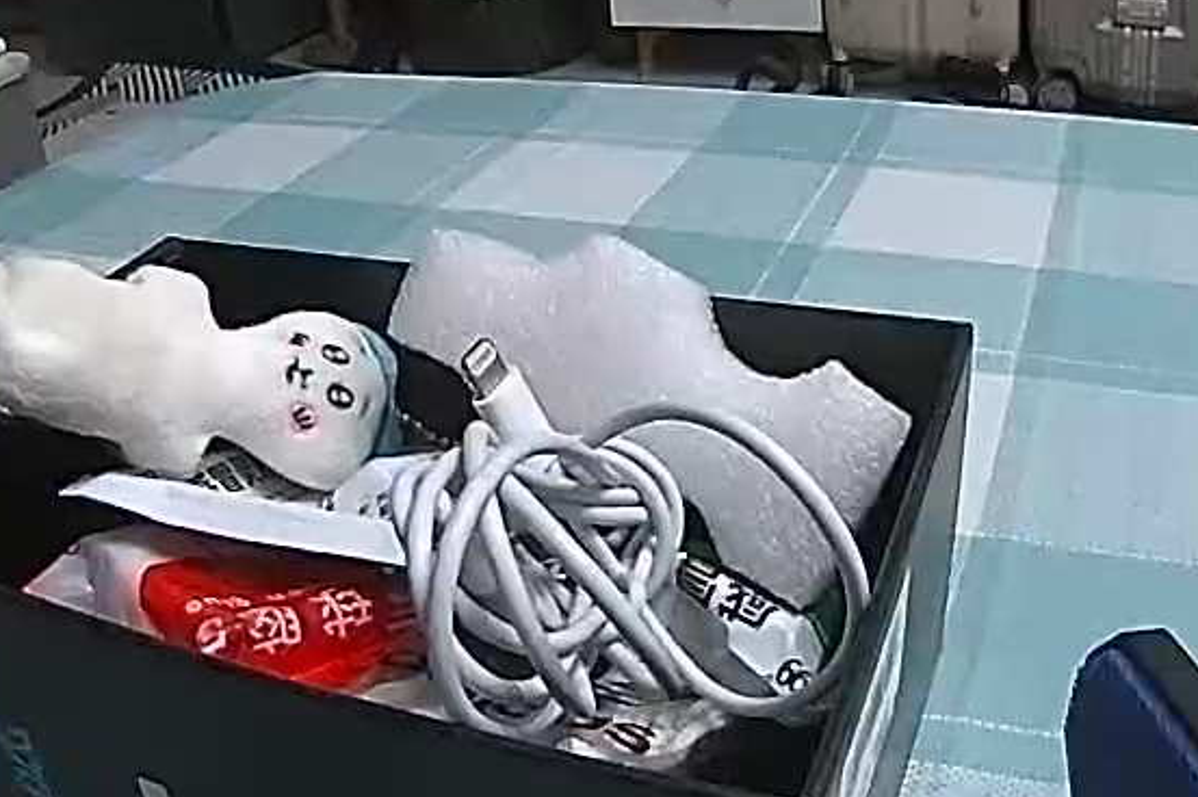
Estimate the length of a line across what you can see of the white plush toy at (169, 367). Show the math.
Physical size ≈ 3.6 cm
Endpoints: (141, 467), (195, 278)
Size in pixels = √((195 − 141)² + (467 − 278)²) = 197 px
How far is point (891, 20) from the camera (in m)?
1.89
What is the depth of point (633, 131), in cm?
56.3
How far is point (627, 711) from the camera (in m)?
0.19
